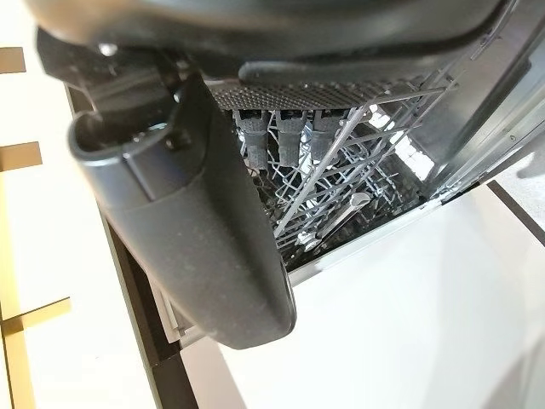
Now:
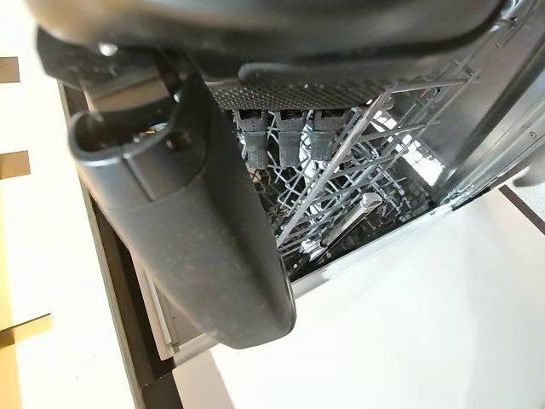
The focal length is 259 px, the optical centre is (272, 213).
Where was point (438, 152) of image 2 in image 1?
[429, 149]
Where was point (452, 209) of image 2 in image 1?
[441, 203]
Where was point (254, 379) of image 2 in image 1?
[254, 360]
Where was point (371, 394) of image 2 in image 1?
[360, 374]
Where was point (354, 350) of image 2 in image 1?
[345, 335]
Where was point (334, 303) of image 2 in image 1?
[327, 293]
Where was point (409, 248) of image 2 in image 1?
[398, 241]
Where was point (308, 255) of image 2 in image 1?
[304, 246]
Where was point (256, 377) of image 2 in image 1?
[257, 358]
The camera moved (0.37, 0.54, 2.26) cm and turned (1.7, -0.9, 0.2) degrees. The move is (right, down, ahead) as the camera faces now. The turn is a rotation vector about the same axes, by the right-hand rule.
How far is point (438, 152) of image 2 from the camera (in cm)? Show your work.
Match in image 1: (429, 149)
Lens distortion: small
Corrected for the turn = (429, 149) rotated by (-1.7, 0.9, -0.2) degrees = (433, 156)
Parallax in x = 433 − 438 = -5 px, too small to triangulate
Depth by eye ≈ 42.7 cm
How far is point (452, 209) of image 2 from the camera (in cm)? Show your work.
Match in image 1: (441, 203)
Lens distortion: small
Corrected for the turn = (441, 203) rotated by (-1.7, 0.9, -0.2) degrees = (447, 210)
Parallax in x = 447 − 452 = -5 px, too small to triangulate
Depth by eye ≈ 48.7 cm
